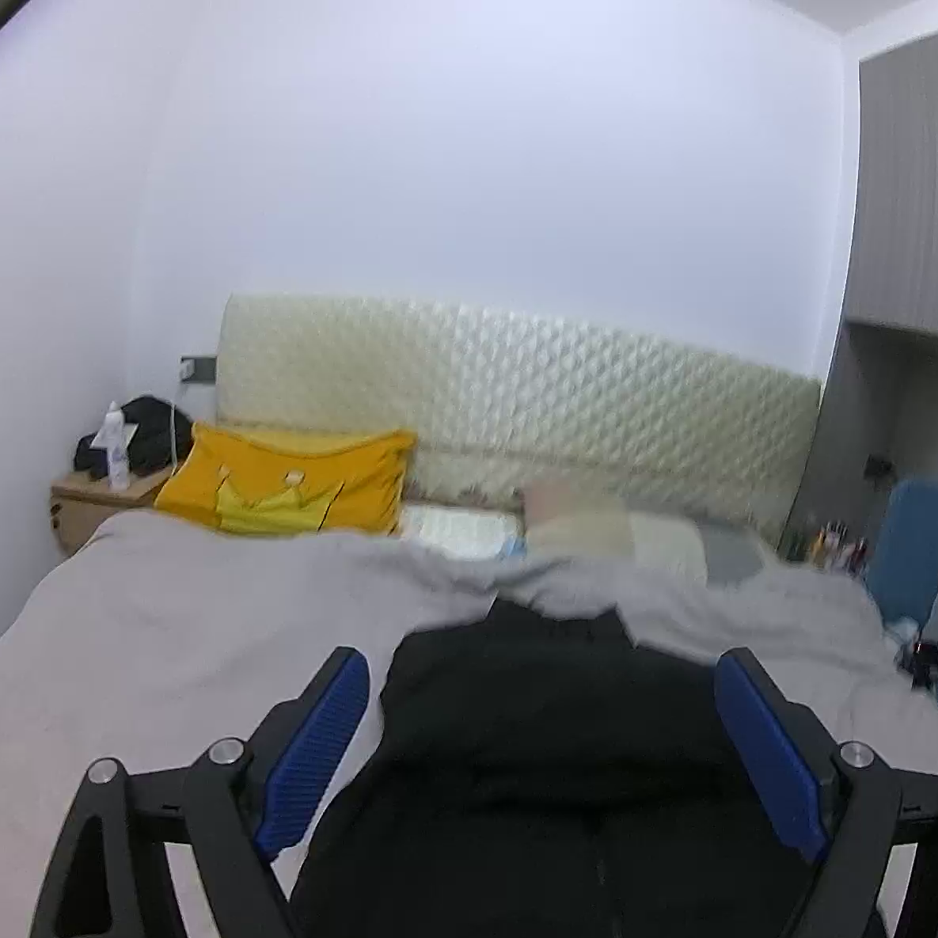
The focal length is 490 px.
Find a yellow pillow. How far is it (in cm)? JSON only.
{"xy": [252, 482], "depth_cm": 96.1}
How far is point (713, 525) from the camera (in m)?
1.14
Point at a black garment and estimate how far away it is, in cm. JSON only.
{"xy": [555, 843], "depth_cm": 39.0}
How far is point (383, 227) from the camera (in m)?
1.05
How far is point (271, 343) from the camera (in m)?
1.06
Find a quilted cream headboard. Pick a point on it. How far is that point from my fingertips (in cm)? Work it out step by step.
Where the fingertips would meet: pixel (537, 647), depth ≈ 13.1 cm
Quilted cream headboard: pixel (506, 400), depth ≈ 118.7 cm
Ahead = object depth − fingertip depth = 118.7 − 13.1 = 105.6 cm
Right of the fingertips ≈ -7.8 cm
Down from the fingertips ≈ -33.6 cm
Distance = √(ahead² + right² + down²) = √(105.6² + (-7.8)² + (-33.6)²) = 111.1 cm
